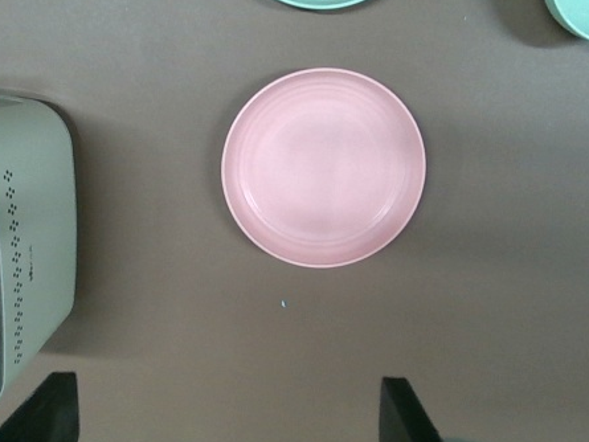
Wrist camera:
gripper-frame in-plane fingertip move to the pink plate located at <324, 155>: Right by 7.3cm, up by 8.7cm.
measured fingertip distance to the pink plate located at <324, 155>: 38.3cm.
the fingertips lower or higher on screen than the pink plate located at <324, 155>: Lower.
